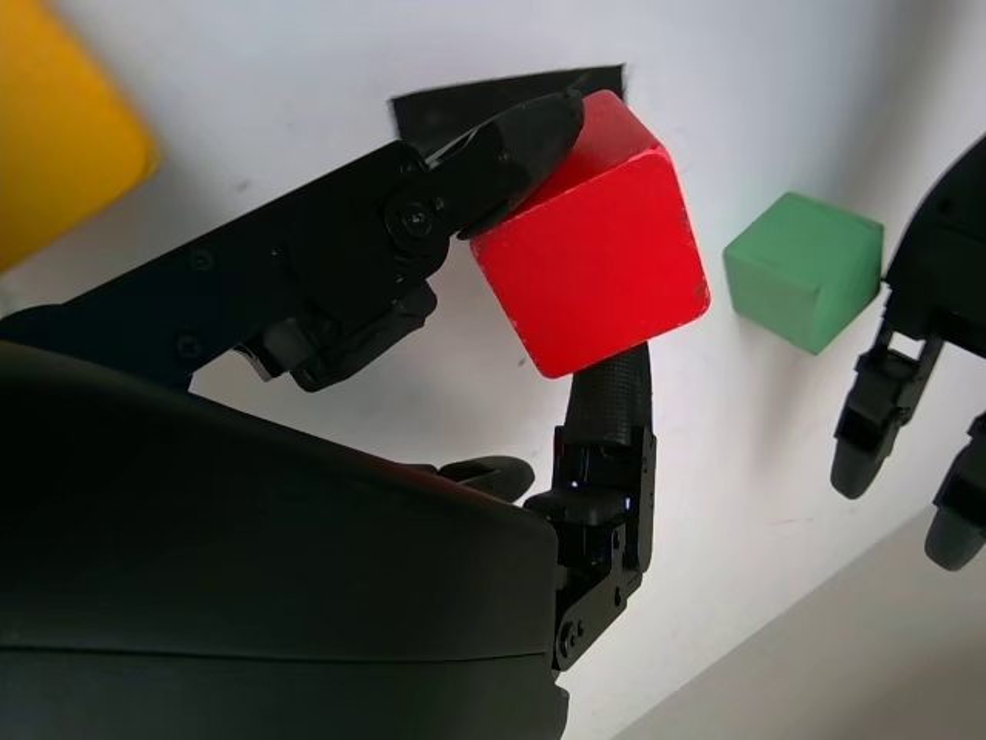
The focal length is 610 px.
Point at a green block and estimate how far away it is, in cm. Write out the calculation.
Pixel: (803, 270)
Edge pixels: (742, 232), (868, 301)
Apparent size = √((868 - 742)² + (301 - 232)²) = 144 px
True size ≈ 6.2 cm
Distance = focal length · true size / apparent size = 610 · 6.2 / 144 = 26.3 cm
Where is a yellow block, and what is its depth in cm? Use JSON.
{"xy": [77, 147], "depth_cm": 13.5}
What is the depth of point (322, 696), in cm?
6.2
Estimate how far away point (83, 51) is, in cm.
13.1
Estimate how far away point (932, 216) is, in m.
0.243
